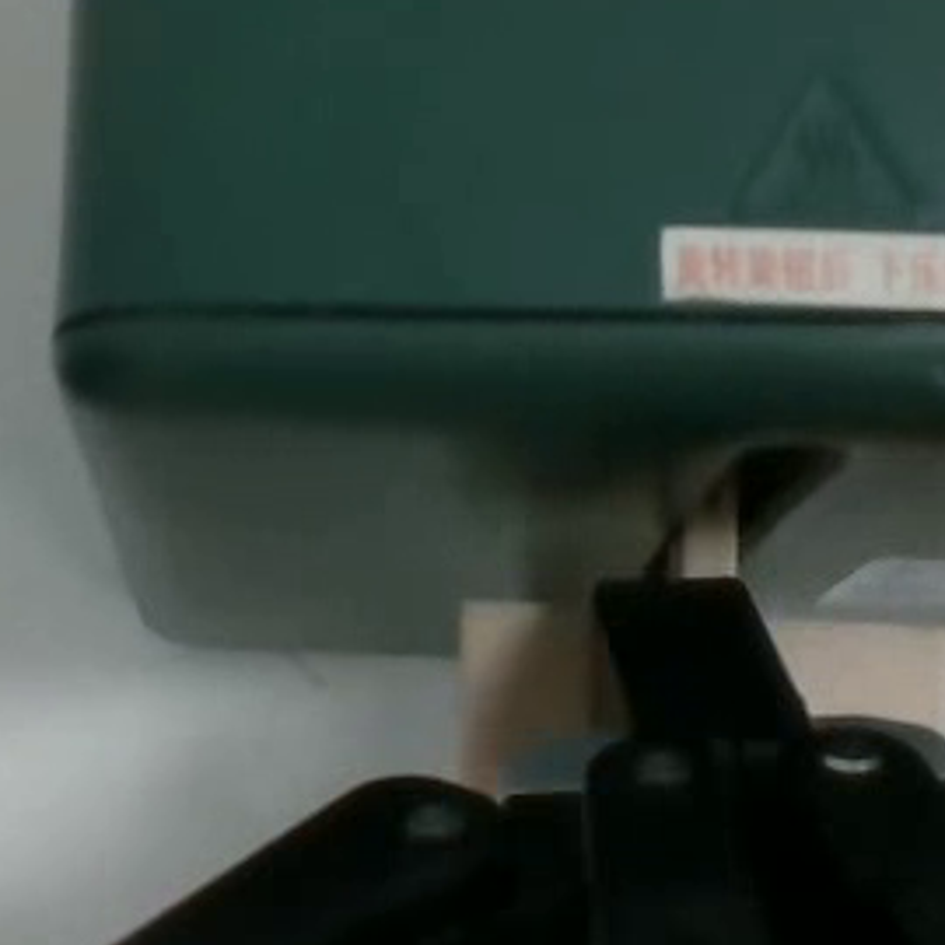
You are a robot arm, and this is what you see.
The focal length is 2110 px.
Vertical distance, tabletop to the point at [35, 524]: 0.000 metres
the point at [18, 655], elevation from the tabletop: 0.000 metres
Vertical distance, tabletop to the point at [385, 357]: 0.156 metres
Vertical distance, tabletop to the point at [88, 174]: 0.156 metres
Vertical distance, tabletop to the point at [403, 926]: 0.181 metres
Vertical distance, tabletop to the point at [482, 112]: 0.159 metres
